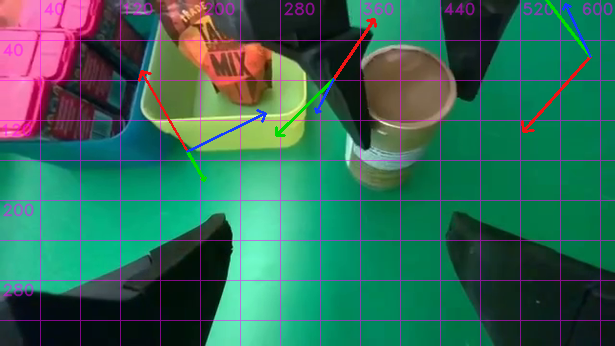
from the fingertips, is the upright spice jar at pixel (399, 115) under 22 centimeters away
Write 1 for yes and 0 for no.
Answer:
1
